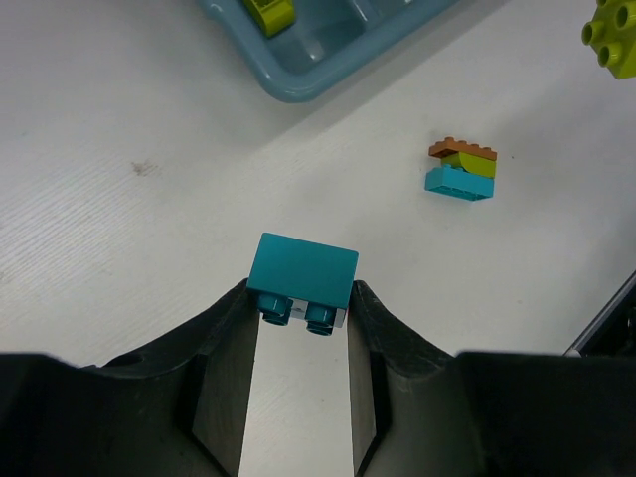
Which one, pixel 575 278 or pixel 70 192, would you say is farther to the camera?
pixel 575 278

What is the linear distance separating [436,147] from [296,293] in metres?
0.34

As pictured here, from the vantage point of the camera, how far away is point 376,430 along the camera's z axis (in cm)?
6.5

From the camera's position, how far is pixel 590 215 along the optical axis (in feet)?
1.59

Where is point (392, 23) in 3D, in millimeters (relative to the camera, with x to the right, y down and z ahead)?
(61, -172, 300)

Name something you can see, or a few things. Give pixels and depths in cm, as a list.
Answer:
- cyan-blue brick (303, 266): 11.9 cm

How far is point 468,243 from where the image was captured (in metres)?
0.43

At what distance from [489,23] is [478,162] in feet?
0.60

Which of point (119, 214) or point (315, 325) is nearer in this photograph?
point (315, 325)

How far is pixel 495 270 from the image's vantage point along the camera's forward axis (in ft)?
1.43

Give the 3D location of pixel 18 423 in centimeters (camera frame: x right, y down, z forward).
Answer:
(-2.7, 1.6, 3.5)

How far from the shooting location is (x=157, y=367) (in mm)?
68

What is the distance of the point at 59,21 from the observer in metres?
0.31

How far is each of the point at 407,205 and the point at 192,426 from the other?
0.36 m

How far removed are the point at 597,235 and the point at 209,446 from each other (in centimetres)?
56.2

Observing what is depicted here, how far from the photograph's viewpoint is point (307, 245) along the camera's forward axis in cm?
12.2

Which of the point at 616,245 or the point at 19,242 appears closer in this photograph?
the point at 19,242

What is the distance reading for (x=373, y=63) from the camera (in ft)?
1.30
